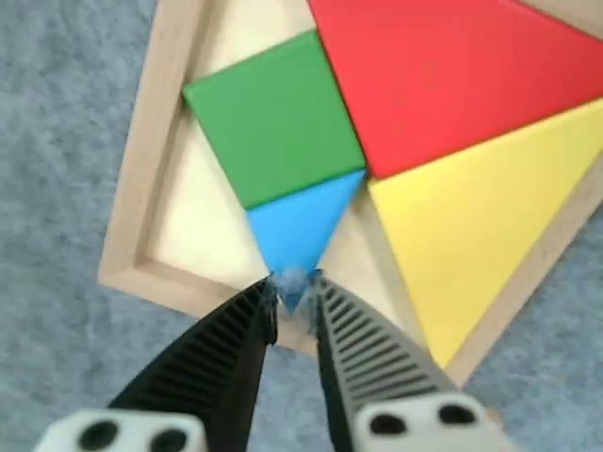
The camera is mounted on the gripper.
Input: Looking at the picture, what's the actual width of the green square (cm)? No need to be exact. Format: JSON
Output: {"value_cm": 3}
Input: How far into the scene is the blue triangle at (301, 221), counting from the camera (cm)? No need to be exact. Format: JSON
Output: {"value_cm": 11}
